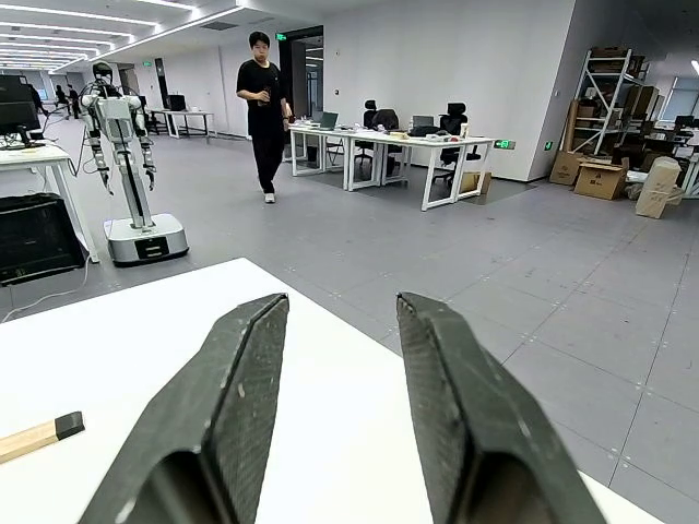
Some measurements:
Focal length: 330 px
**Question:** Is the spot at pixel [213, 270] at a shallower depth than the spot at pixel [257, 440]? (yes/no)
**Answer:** no

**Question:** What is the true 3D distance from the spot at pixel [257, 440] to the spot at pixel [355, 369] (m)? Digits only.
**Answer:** 0.369

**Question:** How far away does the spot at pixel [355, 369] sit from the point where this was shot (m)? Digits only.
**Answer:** 0.429

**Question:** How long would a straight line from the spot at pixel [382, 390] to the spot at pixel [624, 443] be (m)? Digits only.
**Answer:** 1.296

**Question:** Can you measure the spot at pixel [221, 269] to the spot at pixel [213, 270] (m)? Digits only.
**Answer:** 0.015

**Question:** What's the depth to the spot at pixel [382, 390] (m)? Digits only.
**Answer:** 0.400

